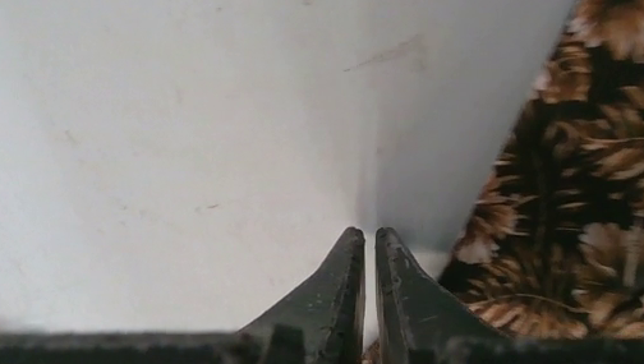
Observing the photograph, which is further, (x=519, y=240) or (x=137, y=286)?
(x=137, y=286)

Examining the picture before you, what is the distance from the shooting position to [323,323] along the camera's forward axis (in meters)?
0.08

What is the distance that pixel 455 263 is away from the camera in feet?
0.46

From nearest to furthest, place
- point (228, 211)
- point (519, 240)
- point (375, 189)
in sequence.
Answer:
1. point (519, 240)
2. point (375, 189)
3. point (228, 211)

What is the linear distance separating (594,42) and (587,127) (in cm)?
1.6

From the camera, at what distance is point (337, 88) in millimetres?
138

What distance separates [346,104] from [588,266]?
0.07 meters

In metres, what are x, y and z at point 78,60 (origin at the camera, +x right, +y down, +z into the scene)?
(-0.082, -0.041, 0.192)

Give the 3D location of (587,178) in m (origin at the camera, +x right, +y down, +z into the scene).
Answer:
(0.054, -0.001, 0.107)

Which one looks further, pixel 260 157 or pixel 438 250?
pixel 260 157

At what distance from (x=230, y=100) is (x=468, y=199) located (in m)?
0.07

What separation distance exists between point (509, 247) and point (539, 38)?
48 mm

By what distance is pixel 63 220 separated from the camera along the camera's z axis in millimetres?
246

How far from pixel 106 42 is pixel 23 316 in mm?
206

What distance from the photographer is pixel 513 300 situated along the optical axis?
13.0cm

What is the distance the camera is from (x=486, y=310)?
136mm

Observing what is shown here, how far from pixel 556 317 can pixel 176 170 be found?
0.413 ft

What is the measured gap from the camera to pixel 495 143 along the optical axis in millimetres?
121

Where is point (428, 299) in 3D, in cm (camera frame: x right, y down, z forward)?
(1.8, 2.0, 9.2)

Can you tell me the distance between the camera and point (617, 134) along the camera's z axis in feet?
0.33

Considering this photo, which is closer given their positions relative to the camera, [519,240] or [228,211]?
[519,240]

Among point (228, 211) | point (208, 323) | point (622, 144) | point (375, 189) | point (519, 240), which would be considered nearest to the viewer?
point (622, 144)

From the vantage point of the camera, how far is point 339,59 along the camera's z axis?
13.4 cm
